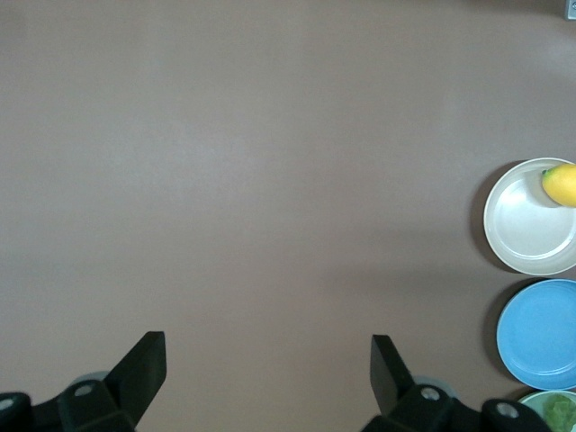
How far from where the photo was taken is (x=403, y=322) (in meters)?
0.623

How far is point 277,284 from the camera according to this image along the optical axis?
624 millimetres

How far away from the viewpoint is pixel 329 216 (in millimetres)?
611

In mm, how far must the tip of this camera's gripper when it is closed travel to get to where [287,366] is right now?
514

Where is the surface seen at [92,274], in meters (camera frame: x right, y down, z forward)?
(-0.362, 0.099, 0.632)

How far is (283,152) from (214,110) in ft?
0.456

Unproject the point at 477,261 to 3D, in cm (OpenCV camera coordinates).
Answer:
(32.8, 7.3, 61.0)

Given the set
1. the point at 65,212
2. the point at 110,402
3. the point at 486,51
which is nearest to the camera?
the point at 110,402

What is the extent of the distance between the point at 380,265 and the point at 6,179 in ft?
2.249

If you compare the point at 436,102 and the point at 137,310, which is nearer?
the point at 436,102

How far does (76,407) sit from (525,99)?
716 mm

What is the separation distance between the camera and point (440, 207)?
604mm

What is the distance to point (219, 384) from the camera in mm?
642

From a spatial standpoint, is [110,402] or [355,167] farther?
[355,167]

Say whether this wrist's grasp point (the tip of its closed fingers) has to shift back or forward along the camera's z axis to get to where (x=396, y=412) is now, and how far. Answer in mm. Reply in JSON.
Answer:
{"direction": "back", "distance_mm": 68}

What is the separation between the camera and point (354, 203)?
60.8cm

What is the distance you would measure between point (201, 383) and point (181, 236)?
277 millimetres

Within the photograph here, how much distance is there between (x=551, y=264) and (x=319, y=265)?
1.309 ft

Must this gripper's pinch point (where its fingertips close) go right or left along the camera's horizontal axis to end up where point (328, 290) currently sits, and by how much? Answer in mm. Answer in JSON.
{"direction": "right", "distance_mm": 78}

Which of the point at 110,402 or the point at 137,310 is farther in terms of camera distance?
the point at 137,310

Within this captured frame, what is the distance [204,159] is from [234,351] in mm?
350

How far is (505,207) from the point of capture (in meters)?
0.593

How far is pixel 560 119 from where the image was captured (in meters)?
0.586

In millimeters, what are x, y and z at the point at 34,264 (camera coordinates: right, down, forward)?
(-469, 81, 633)

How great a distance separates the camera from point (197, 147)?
607 millimetres

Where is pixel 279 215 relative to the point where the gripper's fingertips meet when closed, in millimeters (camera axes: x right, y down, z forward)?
(-10, -70, 449)

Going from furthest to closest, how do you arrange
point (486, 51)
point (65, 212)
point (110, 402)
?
point (65, 212) → point (486, 51) → point (110, 402)
